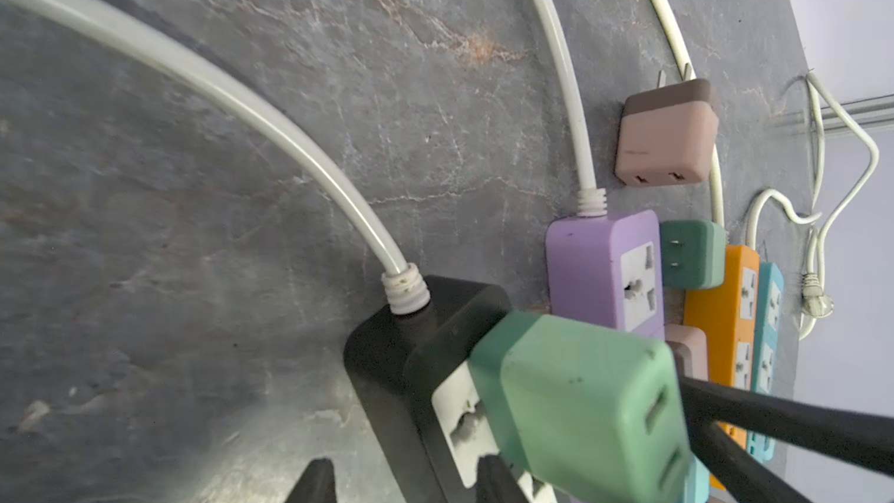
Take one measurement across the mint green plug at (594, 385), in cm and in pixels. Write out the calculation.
Physical size ≈ 4.5 cm
Edges: (545, 481), (623, 332)
Size in pixels = √((623 - 545)² + (481 - 332)²) = 168 px
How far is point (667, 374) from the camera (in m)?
0.091
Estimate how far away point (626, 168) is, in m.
0.222
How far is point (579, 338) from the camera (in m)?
0.102
